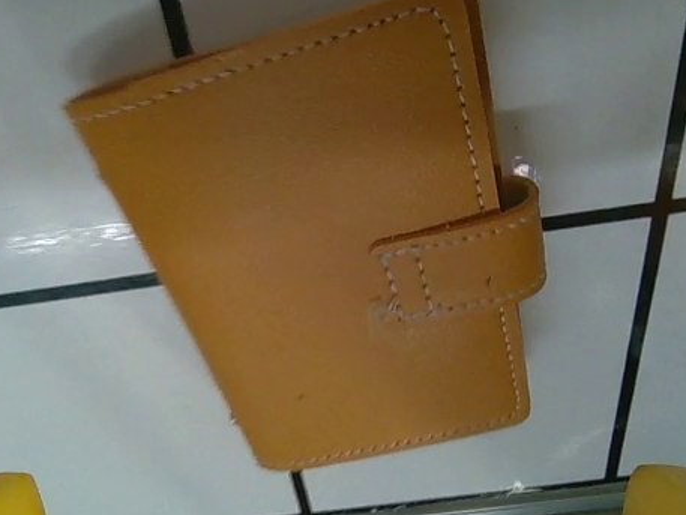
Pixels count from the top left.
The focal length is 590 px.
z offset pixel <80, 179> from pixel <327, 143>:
0.020 m
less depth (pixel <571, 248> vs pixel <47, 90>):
pixel <47, 90>
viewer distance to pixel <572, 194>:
0.137 m
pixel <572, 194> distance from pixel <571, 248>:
0.015 m
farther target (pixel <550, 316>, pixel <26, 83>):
pixel <550, 316>
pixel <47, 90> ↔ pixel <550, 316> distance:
0.129 m
